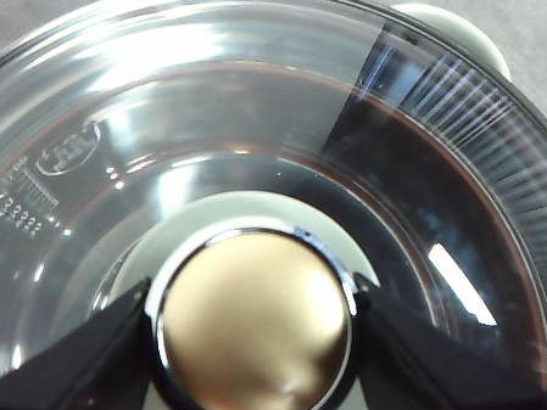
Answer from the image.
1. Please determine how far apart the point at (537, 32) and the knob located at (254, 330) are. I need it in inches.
The distance is about 14 inches.
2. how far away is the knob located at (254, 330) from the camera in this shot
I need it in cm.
Somewhere near 11 centimeters.
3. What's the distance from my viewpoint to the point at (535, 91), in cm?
Somewhere near 37 centimeters.
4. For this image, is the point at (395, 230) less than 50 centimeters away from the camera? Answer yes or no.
Yes
